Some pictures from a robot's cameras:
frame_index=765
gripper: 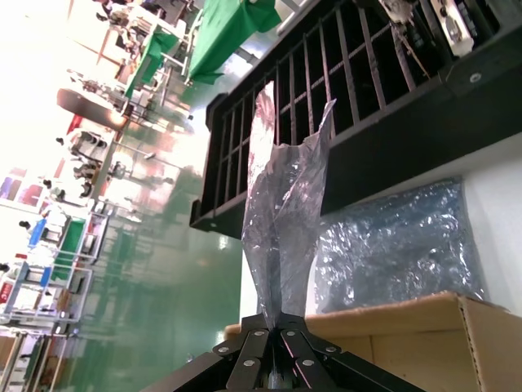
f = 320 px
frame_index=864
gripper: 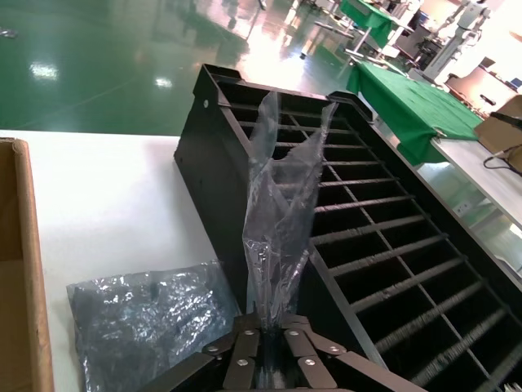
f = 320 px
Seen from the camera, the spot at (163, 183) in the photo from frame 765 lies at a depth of 4.6 m.
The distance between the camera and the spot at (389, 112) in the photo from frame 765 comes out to 0.3 m.
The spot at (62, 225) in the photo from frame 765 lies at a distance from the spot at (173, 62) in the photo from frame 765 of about 3.6 m.
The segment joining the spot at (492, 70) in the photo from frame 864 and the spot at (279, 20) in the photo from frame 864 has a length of 3.4 m.
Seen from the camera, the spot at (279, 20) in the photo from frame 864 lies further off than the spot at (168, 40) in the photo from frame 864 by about 1.8 m.
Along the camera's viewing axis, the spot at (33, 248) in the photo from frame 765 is 5.6 m out.
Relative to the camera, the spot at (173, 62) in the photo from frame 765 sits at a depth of 5.3 m.
